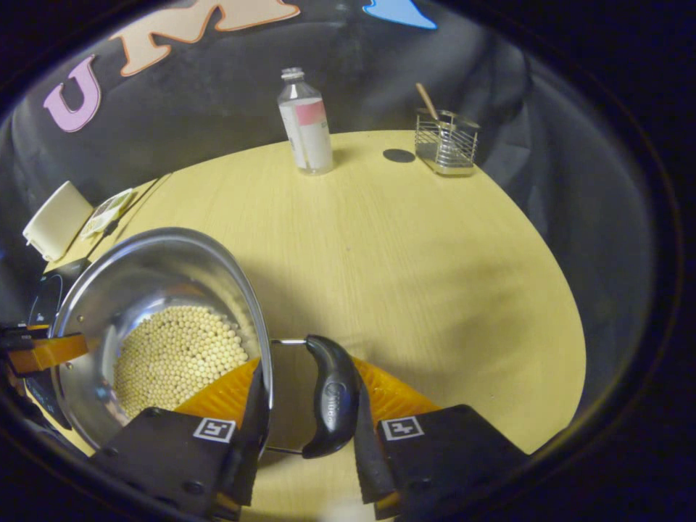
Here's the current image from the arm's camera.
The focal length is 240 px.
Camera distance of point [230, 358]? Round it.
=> About 16 cm from the camera.
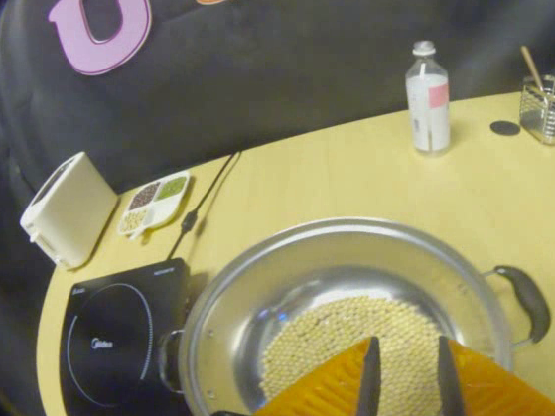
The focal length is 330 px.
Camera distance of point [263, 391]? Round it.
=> About 28 cm from the camera.
